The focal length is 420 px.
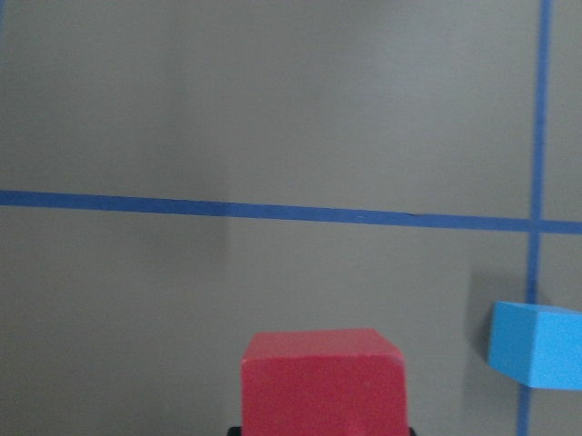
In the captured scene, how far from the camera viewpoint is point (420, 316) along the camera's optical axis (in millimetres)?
310

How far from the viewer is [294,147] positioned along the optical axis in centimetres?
30.2

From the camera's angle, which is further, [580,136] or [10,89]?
[580,136]

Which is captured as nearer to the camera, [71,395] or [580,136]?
[71,395]

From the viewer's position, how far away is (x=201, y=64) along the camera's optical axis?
0.296 m

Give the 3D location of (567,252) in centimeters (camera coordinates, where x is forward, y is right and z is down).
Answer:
(32.6, 21.4, 2.5)

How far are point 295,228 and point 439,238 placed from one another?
0.109 m

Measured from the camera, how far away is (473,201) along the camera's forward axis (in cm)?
31.8

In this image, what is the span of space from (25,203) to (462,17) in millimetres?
341

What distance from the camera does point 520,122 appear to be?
0.324m

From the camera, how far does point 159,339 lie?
0.288 m

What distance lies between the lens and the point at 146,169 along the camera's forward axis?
0.290 meters

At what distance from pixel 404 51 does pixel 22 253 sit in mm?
303

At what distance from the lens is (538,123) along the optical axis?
1.069ft

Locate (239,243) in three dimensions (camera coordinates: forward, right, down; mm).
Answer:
(296, -36, 17)

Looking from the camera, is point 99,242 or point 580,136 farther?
point 580,136

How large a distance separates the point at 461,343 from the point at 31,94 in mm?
350

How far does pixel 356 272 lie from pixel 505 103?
0.174m

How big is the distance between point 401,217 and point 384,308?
0.222 ft

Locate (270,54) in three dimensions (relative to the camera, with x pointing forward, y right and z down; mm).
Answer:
(302, -15, -118)

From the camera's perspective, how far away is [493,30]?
0.323 metres
